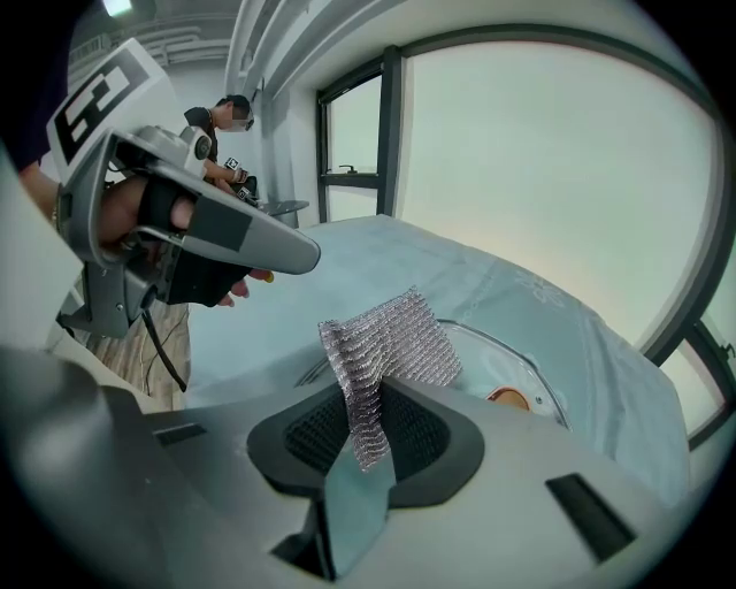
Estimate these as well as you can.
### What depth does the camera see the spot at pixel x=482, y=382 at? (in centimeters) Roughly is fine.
Depth: 17 centimetres.

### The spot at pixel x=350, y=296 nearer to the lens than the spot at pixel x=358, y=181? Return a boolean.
True

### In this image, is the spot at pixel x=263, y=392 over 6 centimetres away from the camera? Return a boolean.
True

